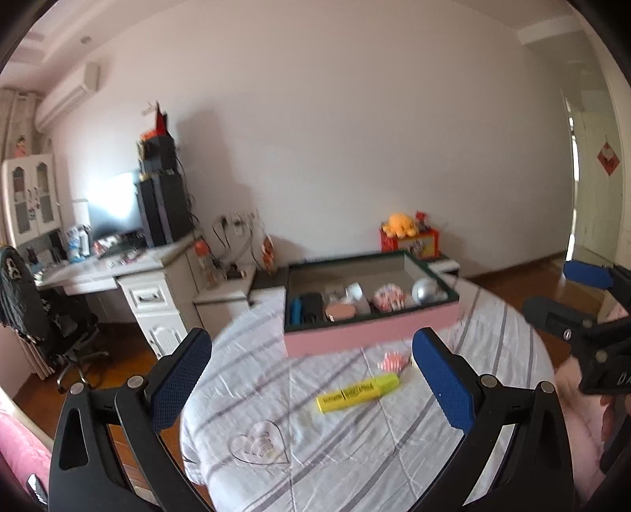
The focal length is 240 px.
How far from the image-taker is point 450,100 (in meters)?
1.214

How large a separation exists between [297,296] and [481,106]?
6.448ft

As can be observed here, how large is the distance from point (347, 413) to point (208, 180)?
1.406 metres

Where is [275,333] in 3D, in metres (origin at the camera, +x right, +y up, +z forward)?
(-0.058, -0.127, 0.399)

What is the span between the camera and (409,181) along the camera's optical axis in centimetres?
139.5

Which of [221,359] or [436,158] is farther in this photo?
[436,158]

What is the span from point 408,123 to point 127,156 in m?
1.856

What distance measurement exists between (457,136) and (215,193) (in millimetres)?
1652

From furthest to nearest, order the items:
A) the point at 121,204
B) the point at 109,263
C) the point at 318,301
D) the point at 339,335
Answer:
1. the point at 121,204
2. the point at 109,263
3. the point at 318,301
4. the point at 339,335

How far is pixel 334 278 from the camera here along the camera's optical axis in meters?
0.550

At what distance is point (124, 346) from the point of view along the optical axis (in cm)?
137.9

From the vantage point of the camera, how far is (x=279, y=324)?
424 millimetres

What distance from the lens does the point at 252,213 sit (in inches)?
54.77

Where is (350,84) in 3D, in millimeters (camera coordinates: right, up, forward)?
(245, 1058, 1172)

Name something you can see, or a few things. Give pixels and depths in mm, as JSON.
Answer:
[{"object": "striped round table", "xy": [316, 465], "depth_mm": 175}, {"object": "pink box", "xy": [367, 335], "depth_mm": 335}, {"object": "yellow highlighter", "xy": [359, 392], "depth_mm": 251}]

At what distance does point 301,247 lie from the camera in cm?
148.3

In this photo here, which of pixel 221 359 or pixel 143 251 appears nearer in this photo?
pixel 221 359

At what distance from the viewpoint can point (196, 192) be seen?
132.0 centimetres
